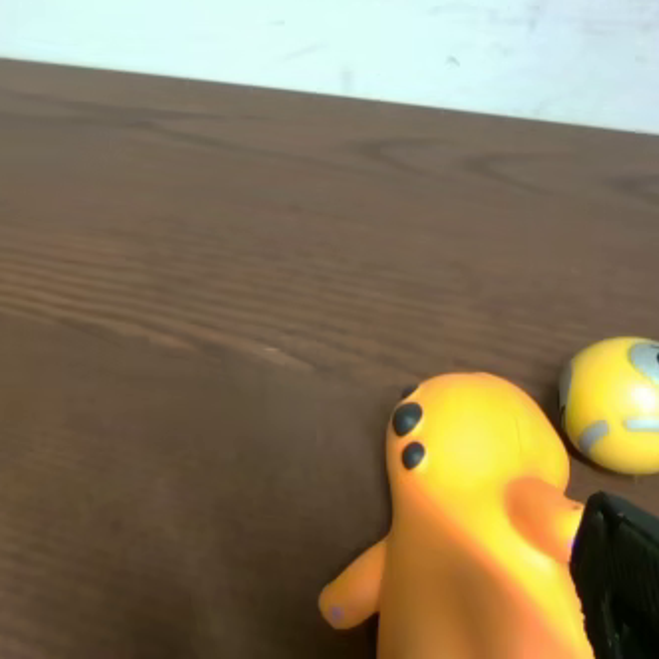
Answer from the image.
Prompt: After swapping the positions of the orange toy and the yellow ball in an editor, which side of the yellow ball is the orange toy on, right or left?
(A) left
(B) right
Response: (B) right

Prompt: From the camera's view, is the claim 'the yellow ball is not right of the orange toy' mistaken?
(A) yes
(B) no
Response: (A) yes

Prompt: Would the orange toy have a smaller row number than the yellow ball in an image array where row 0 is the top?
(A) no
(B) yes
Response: (A) no

